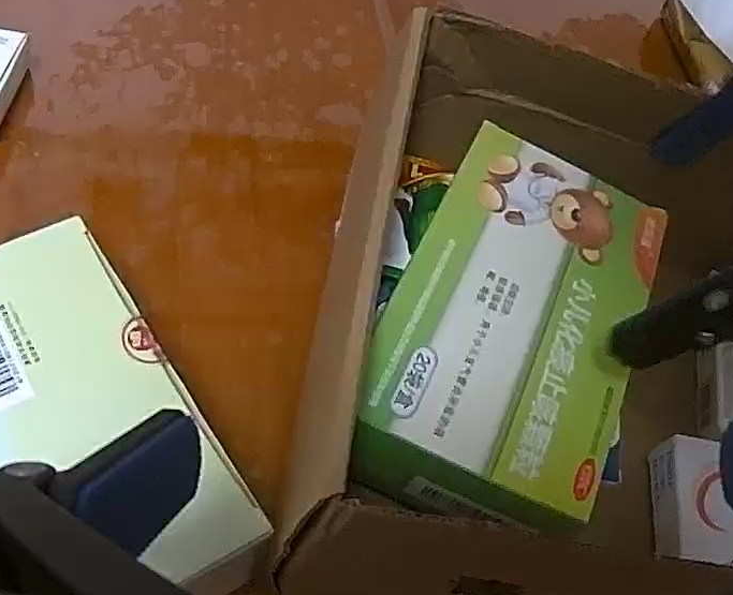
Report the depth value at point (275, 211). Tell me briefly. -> Along the camera's viewing axis, point (275, 211) is 36 cm out.
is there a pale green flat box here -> yes
